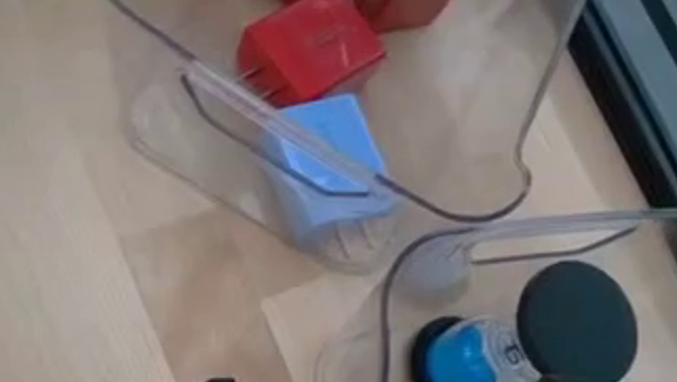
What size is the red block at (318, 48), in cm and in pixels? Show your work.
True span ≈ 6.4 cm
Edge pixels: (249, 84), (368, 24)
Span in pixels = √((368 − 249)² + (84 − 24)²) = 133 px
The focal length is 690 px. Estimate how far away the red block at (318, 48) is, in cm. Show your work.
Distance from the camera = focal length × true span ÷ span in pixels = 690 × 6.4 ÷ 133 = 33.2 cm
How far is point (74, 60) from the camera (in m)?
0.31
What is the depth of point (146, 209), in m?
0.31
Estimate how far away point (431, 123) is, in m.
0.37
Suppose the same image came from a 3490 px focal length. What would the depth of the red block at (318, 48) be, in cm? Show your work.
Distance from the camera = focal length × true span ÷ span in pixels = 3490 × 6.4 ÷ 133 = 167.9 cm
